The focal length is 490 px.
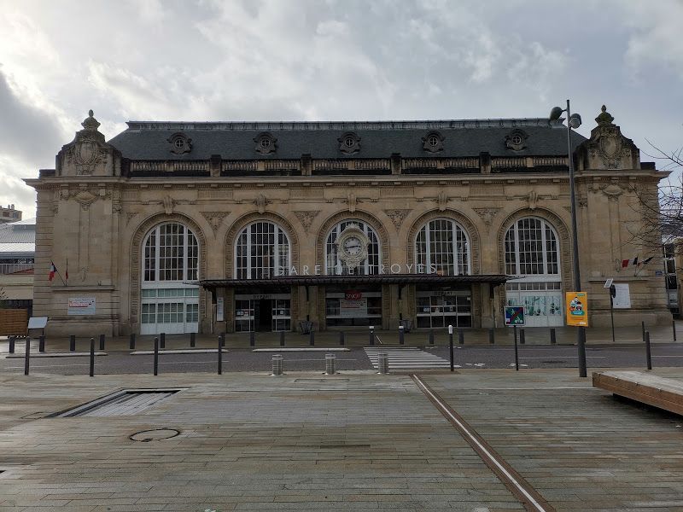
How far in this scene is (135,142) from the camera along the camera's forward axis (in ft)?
123

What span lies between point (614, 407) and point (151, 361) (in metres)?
15.9

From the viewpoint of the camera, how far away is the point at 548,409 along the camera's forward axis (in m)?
8.25

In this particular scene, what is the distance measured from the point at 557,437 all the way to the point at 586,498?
2.17 m

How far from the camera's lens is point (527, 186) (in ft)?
112

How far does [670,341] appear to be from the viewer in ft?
77.8

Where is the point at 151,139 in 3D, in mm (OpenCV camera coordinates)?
(-14866, -9120, 38062)

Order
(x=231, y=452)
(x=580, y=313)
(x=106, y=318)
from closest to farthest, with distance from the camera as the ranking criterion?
1. (x=231, y=452)
2. (x=580, y=313)
3. (x=106, y=318)

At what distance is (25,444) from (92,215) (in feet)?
98.5

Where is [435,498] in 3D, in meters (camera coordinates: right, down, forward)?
(0.88, 2.27, 4.54)

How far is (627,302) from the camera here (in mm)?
32969

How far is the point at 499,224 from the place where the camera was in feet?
112

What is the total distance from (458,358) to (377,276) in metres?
13.3

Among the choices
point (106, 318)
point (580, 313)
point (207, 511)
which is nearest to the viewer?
point (207, 511)

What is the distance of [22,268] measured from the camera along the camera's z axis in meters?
55.5

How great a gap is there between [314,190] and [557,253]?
17759 millimetres

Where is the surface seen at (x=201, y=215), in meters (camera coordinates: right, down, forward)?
(-9.74, -2.83, 33.94)

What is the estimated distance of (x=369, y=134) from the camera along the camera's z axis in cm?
3938

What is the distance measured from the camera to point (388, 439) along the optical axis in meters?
6.54

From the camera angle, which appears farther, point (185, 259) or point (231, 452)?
point (185, 259)

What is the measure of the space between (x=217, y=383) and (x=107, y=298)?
24689 mm

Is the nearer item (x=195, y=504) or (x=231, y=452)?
(x=195, y=504)

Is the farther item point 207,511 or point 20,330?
point 20,330
